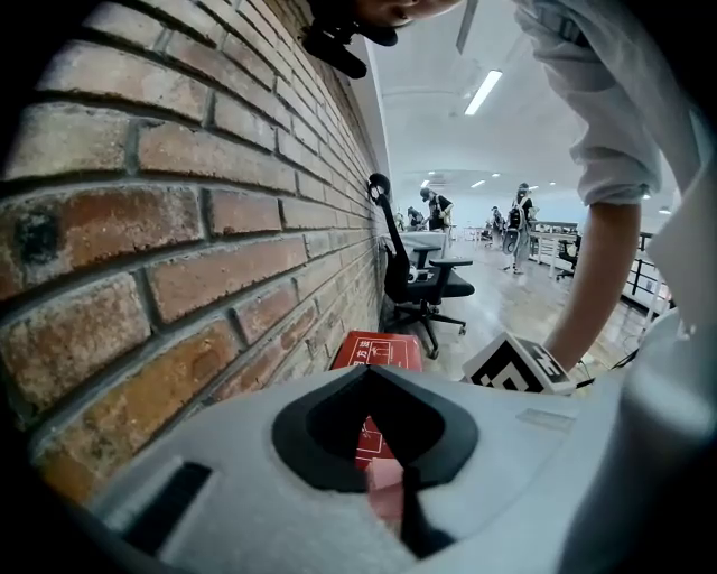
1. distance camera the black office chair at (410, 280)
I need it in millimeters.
1167 mm
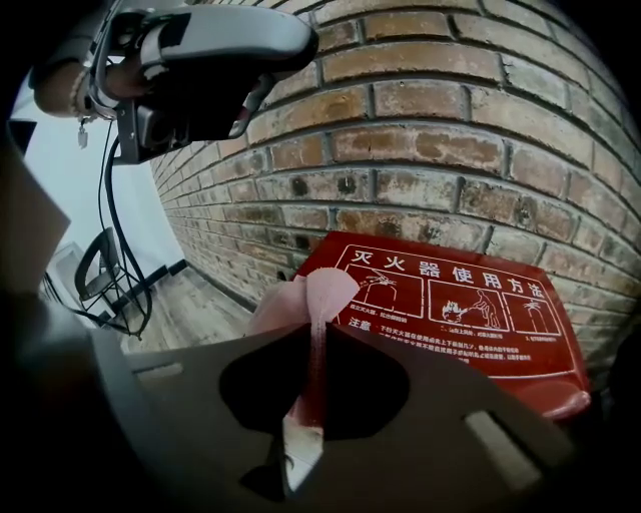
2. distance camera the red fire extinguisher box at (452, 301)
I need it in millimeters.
111 mm
